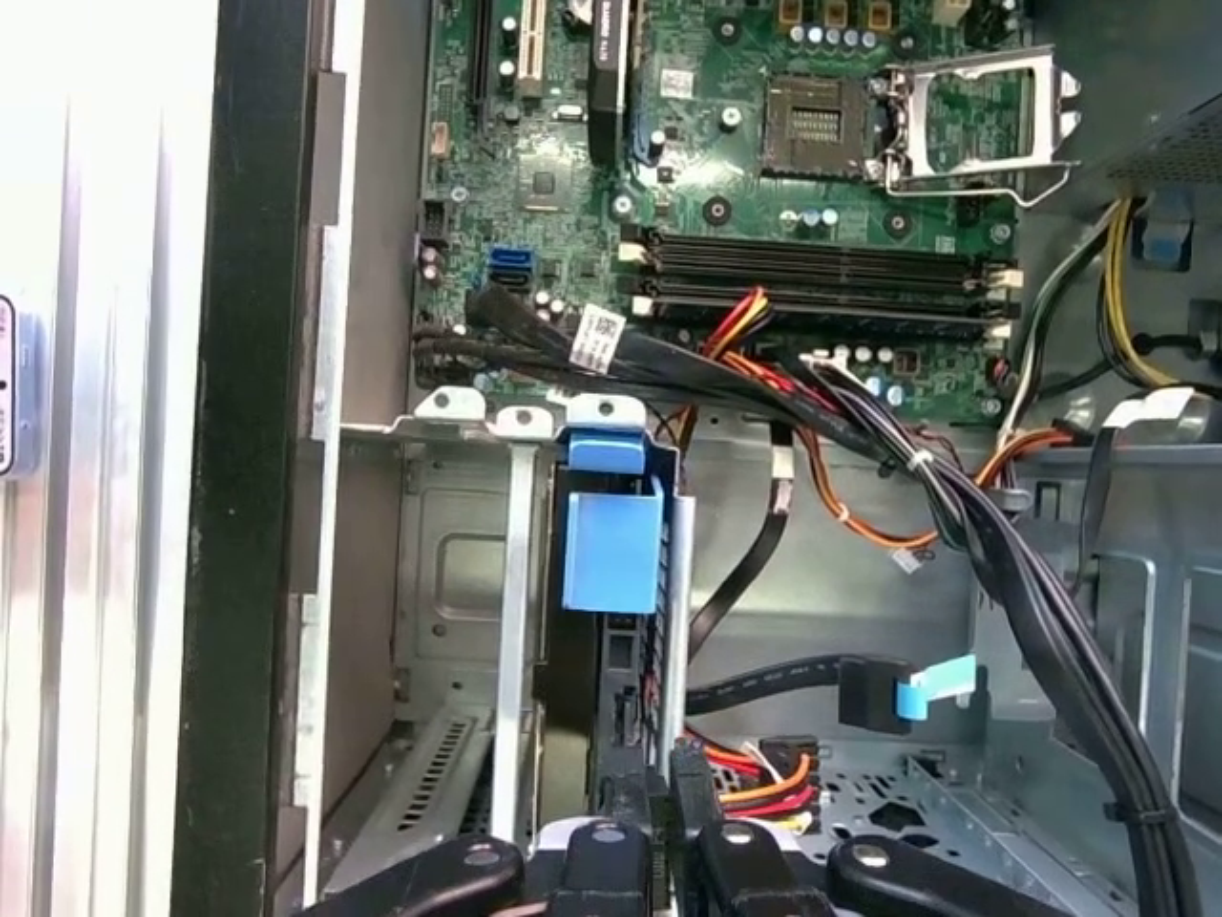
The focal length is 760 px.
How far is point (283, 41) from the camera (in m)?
0.15
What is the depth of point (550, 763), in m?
0.17
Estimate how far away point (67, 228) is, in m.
0.32
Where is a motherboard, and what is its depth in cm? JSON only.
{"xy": [652, 161], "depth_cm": 30.6}
